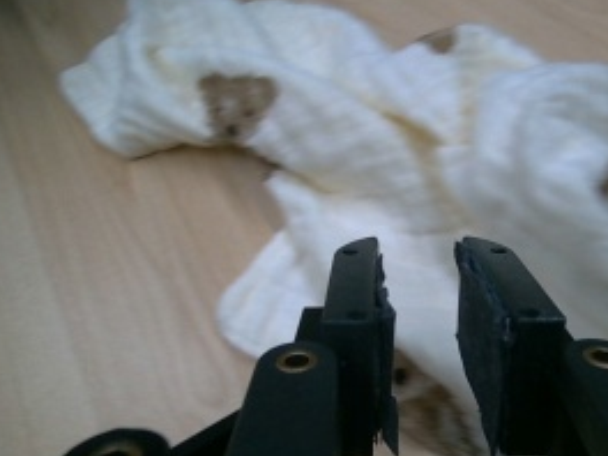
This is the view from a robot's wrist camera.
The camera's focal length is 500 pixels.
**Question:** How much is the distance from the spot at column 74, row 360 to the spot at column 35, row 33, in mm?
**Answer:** 210 millimetres

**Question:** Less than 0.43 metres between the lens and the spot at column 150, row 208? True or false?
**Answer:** True

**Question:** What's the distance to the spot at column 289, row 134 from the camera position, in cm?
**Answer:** 18 centimetres

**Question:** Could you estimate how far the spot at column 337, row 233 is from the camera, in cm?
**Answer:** 17 centimetres

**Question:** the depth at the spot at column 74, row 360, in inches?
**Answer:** 7 inches

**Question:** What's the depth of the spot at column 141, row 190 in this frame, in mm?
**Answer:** 218 millimetres

